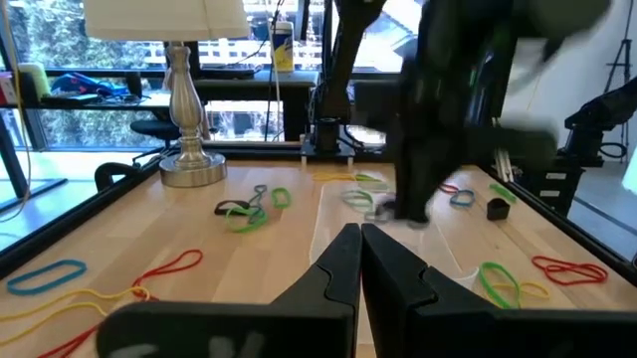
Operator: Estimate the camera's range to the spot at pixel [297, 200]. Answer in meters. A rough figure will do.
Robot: Depth: 0.56 meters.
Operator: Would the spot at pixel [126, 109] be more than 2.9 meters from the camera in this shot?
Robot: No.
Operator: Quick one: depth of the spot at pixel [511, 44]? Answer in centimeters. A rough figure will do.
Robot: About 20 centimeters from the camera.
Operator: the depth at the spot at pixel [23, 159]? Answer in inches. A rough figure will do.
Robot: About 123 inches.
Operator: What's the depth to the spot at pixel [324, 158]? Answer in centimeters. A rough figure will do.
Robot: Approximately 75 centimeters.
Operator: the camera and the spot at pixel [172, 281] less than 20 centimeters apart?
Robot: No.
